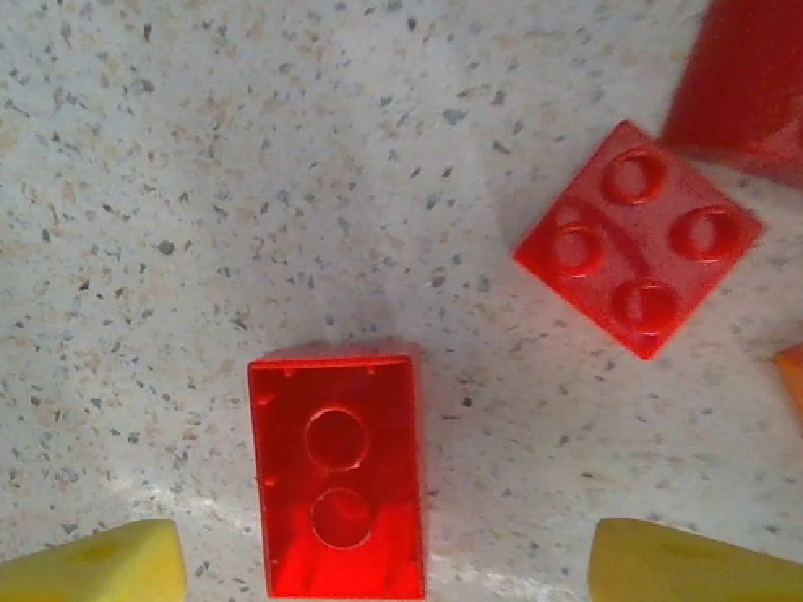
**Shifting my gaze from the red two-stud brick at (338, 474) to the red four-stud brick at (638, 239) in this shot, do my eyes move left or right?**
right

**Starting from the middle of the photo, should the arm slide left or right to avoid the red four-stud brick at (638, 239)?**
left

